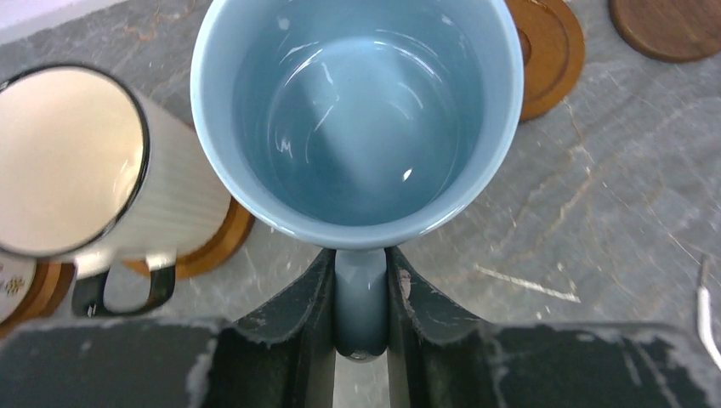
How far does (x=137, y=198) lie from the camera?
0.508 ft

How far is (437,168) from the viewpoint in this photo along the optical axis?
13.4cm

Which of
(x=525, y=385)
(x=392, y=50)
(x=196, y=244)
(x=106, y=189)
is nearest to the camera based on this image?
(x=525, y=385)

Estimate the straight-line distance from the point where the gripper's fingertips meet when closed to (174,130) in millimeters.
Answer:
120

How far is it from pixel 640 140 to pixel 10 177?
35.9cm

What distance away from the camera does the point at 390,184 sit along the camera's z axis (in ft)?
0.457

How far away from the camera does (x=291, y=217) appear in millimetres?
94

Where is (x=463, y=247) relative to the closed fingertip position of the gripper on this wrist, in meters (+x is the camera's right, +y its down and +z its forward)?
(0.067, 0.009, 0.094)

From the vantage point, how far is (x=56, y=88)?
168mm

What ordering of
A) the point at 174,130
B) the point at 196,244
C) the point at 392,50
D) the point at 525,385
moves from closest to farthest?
1. the point at 525,385
2. the point at 392,50
3. the point at 174,130
4. the point at 196,244

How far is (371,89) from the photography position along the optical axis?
0.451 feet

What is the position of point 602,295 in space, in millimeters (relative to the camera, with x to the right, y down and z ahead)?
(151, 58, 233)

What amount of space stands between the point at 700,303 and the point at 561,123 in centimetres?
14.2

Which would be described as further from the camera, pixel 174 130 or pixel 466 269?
pixel 466 269

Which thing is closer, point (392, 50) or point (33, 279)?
point (392, 50)

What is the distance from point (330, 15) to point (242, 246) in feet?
0.571

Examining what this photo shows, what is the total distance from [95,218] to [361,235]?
13.5 cm

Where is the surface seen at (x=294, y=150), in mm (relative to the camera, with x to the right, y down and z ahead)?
(-27, -21, 138)

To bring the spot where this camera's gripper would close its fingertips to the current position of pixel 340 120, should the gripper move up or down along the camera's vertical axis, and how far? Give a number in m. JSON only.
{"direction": "up", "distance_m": 0.051}

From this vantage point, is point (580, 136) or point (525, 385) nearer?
point (525, 385)

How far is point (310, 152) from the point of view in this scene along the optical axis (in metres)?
0.140

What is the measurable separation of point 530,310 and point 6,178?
0.942 feet

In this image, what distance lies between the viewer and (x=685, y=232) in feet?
0.777

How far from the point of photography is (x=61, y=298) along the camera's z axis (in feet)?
0.828

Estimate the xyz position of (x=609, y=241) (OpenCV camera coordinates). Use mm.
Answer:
(159, 24, 239)

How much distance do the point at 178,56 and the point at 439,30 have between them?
0.240 m

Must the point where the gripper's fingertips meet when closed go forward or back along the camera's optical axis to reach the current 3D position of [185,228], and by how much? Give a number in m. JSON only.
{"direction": "forward", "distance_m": 0.057}
